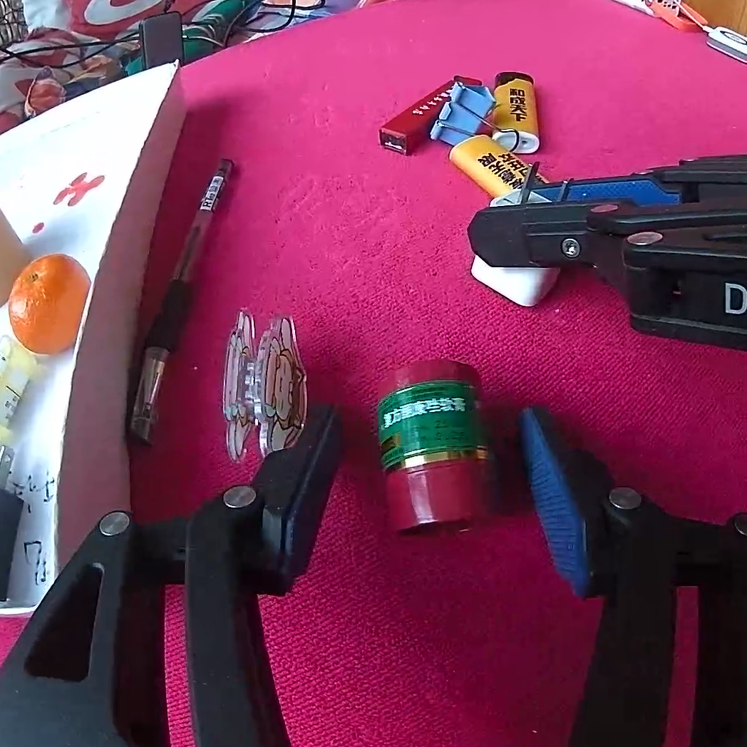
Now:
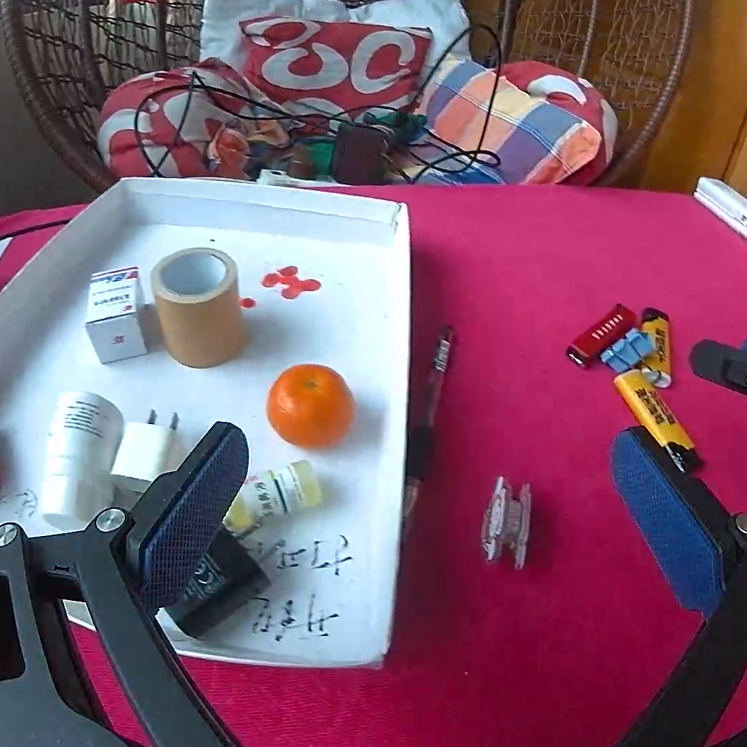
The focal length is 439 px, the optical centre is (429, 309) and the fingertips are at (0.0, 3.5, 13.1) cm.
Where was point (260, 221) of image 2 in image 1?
[51, 146]
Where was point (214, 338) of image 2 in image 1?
out of view
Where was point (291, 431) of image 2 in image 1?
[23, 335]
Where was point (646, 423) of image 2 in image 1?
[496, 191]
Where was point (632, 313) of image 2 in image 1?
[478, 82]
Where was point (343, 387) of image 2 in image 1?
[75, 267]
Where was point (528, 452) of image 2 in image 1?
[316, 274]
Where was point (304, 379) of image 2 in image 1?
[30, 275]
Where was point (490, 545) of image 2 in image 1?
[229, 419]
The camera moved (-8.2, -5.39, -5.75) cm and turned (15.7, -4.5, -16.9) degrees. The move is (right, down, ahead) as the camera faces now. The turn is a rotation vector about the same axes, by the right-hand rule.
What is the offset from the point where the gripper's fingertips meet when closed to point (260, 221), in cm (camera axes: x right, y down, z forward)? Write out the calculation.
Same point in image 1: (51, 146)
Lens distortion: too large to triangulate
Depth: about 32.5 cm
Right of the camera: about -13.4 cm
Down from the camera: about -7.0 cm
From the fingertips = (right, down, depth) - fingertips = (-13.4, -7.0, 32.5) - (0.0, 3.5, 13.1) = (-13.4, -10.5, 19.4) cm
Would closing now pinch that exact spot? no
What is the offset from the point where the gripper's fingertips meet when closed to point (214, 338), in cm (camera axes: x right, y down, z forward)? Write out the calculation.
Same point in image 1: out of view, so can't triangulate
Depth: about 20.9 cm
Right of the camera: about -11.2 cm
Down from the camera: about 1.5 cm
From the fingertips = (right, down, depth) - fingertips = (-11.2, 1.5, 20.9) - (0.0, 3.5, 13.1) = (-11.2, -2.0, 7.8) cm
Would closing now pinch that exact spot? no
